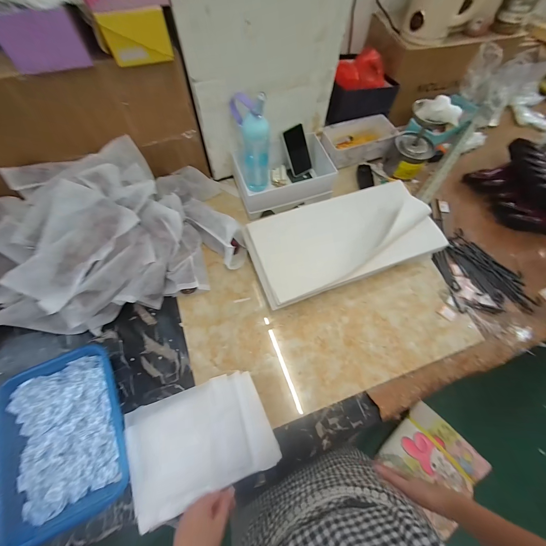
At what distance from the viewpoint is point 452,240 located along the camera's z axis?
0.860 m

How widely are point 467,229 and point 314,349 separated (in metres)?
0.748

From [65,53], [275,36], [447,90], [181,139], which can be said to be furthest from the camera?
[447,90]

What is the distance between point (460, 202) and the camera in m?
0.924

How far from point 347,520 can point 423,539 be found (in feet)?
0.262

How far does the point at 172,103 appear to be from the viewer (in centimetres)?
64.3

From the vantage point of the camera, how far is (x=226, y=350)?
670mm

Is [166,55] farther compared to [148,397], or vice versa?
[148,397]

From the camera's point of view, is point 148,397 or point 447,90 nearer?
point 148,397

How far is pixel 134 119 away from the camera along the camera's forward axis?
65.8cm

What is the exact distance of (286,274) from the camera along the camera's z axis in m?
0.687

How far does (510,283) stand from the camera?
786 mm

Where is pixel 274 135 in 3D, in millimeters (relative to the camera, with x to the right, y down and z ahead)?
(4, -452, 805)

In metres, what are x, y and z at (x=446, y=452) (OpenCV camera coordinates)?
(0.544, 0.561, 0.768)

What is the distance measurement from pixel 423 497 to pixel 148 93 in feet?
3.399

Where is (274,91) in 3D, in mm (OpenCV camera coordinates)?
(3, -498, 671)

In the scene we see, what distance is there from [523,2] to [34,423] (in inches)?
72.14

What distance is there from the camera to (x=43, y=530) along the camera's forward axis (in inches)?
19.93

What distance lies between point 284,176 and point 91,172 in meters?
0.577

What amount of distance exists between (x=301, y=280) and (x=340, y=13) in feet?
2.087

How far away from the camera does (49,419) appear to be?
0.594 meters

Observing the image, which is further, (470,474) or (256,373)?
(470,474)

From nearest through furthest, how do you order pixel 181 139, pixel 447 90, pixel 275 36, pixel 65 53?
pixel 65 53 → pixel 275 36 → pixel 181 139 → pixel 447 90
